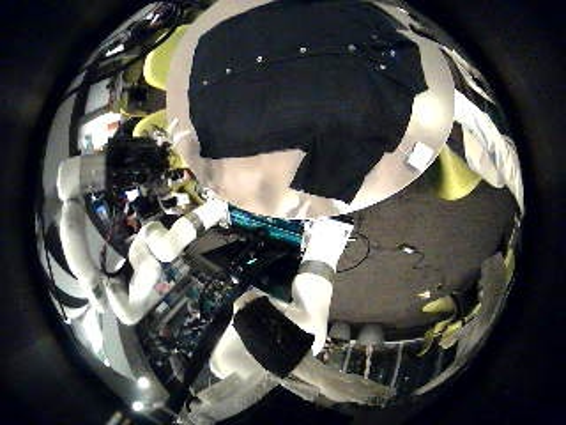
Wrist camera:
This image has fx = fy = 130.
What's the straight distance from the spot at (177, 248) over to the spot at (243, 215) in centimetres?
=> 27.4cm
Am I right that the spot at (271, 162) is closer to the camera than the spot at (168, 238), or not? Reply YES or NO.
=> YES
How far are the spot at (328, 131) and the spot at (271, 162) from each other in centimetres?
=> 14.2cm
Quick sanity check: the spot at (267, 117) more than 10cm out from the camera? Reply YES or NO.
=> YES
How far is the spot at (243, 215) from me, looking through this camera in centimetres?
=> 53.0cm
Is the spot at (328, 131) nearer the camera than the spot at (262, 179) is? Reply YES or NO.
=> YES
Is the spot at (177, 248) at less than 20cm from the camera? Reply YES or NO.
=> NO
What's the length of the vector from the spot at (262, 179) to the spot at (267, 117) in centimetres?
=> 14.8cm
